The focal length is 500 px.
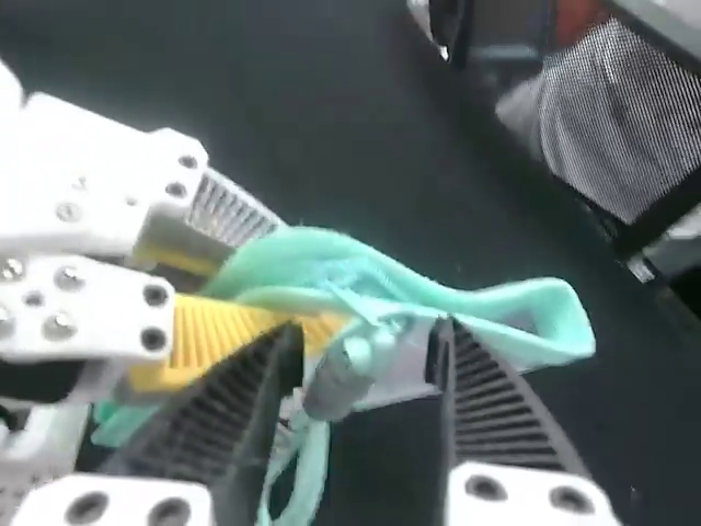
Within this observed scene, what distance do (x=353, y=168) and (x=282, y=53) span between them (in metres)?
0.173

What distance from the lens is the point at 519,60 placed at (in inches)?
29.40

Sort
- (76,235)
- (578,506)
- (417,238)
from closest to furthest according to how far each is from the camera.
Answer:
(578,506)
(76,235)
(417,238)

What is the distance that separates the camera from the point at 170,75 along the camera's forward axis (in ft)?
1.562

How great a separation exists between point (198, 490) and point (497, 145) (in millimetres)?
521

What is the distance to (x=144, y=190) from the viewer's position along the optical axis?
138 millimetres

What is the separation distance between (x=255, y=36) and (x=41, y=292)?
1.633ft

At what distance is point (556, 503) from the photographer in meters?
0.075

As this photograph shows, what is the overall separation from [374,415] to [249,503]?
0.825 ft

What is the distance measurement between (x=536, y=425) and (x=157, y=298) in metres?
0.094

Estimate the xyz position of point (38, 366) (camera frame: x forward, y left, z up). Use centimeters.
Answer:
(11.2, 6.8, -2.5)

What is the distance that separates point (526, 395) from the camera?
0.325ft

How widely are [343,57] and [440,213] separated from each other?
0.228m

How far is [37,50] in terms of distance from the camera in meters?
0.452

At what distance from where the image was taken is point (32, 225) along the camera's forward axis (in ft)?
0.370

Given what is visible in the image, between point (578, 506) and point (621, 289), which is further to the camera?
point (621, 289)

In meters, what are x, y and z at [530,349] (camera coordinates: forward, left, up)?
(0.180, -0.067, -0.033)

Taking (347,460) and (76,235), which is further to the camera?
(347,460)

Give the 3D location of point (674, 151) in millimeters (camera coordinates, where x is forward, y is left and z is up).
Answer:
(604, -399, 127)

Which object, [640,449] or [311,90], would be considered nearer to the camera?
[640,449]

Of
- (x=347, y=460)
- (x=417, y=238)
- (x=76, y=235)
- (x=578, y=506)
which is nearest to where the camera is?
(x=578, y=506)

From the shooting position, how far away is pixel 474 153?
519 millimetres

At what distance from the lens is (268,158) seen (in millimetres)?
443
